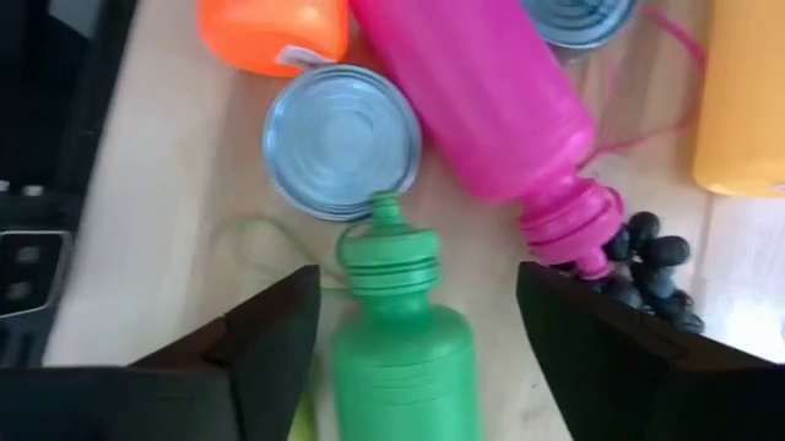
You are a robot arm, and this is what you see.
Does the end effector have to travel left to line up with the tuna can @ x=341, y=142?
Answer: Yes
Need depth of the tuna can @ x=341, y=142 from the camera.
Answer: 0.211 metres
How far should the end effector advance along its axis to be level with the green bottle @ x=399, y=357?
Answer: 0.051 metres
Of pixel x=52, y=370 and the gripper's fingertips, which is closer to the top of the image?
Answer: The gripper's fingertips
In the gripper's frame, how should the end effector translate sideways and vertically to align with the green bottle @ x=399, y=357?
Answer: Left 0.007 metres / down 0.066 metres
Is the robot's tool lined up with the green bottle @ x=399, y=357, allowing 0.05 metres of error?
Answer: No
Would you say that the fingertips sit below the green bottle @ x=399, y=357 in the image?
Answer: No
